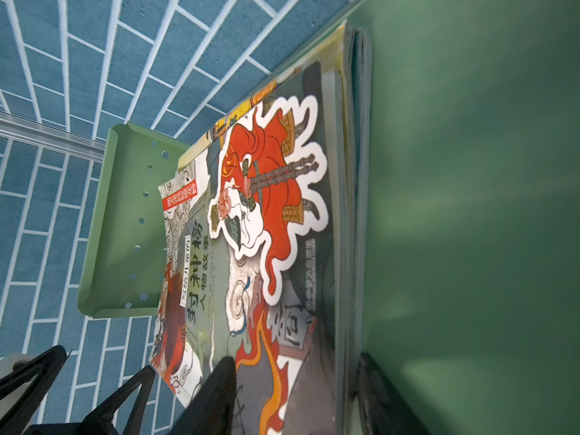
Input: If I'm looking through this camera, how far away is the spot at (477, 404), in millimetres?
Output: 70
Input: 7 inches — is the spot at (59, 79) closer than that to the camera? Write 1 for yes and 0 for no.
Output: 0
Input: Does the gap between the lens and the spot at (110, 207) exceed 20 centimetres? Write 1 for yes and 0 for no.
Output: 1
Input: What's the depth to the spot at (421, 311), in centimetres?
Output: 8.6
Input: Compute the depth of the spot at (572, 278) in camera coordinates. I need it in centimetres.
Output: 6.2
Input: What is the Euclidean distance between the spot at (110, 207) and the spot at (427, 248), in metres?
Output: 0.304
